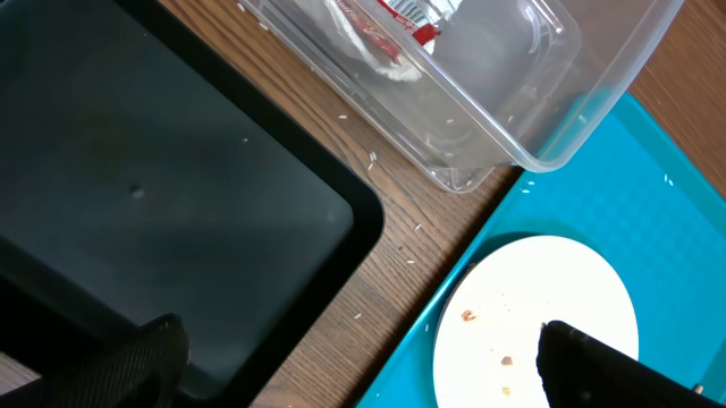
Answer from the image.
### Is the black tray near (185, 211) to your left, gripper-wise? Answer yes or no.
yes

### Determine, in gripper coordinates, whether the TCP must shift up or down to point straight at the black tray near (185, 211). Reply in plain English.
In the gripper's own frame, the vertical direction toward the black tray near (185, 211) is down.

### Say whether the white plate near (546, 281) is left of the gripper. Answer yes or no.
no

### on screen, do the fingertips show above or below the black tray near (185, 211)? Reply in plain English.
The fingertips appear below the black tray near (185, 211) in the image.

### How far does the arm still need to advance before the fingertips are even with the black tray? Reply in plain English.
The black tray: 14.2 cm.

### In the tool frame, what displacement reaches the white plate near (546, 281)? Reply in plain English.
Shift 14.9 cm to the right, 11.6 cm down and 17.1 cm forward.

